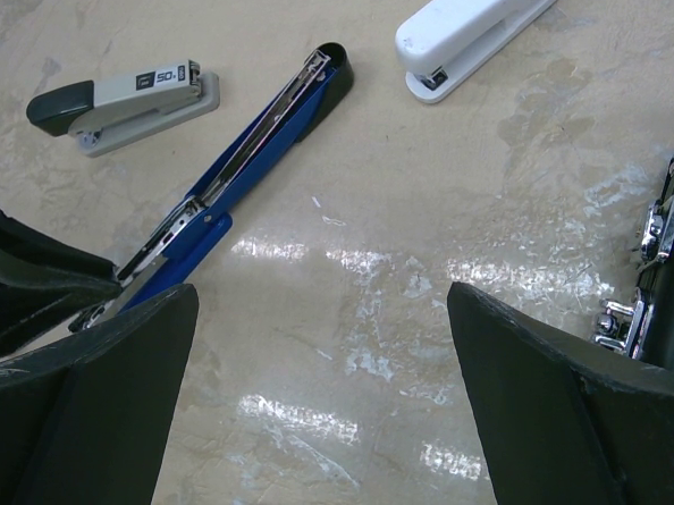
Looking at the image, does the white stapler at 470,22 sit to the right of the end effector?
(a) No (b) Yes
b

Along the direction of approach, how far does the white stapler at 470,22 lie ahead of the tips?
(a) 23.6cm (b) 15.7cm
b

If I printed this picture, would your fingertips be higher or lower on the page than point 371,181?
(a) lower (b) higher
a

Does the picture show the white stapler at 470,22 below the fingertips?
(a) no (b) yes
a

